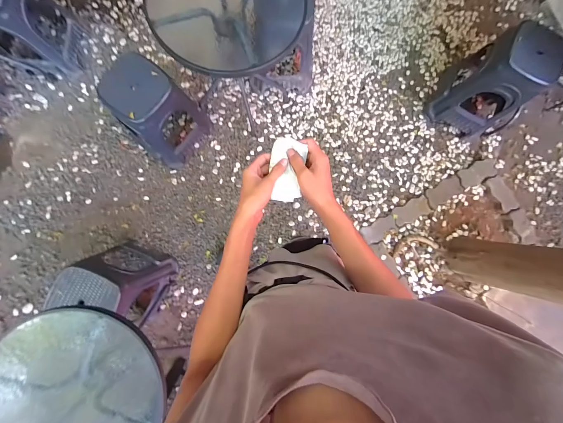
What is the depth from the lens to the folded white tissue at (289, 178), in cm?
48.9
